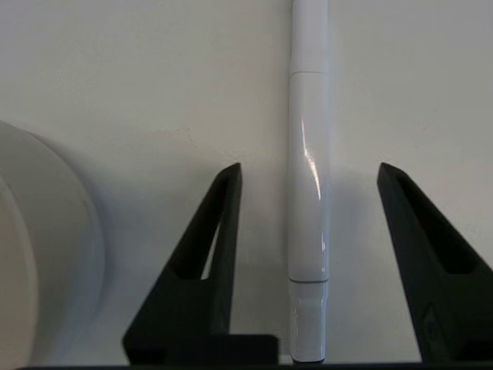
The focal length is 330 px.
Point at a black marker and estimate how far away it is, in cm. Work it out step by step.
Pixel: (309, 180)
Edge pixels: (288, 181), (330, 182)
Span in the image = sqrt((330 - 288)^2 + (182 - 181)^2) = 42 px
Actual span: about 1.8 cm
Depth = focal length * actual span / span in the image = 330 * 1.8 / 42 = 14.1 cm
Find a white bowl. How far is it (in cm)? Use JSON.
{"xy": [32, 231], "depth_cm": 8.4}
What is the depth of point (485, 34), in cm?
15.6
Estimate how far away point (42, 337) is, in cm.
8.7
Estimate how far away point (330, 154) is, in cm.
14.7
